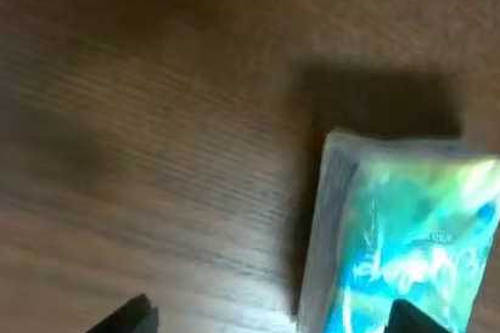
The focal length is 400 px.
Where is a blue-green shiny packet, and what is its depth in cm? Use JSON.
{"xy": [406, 248], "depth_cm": 11.1}
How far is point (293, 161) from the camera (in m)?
0.123
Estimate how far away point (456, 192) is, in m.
0.109
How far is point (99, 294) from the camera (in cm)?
12.2
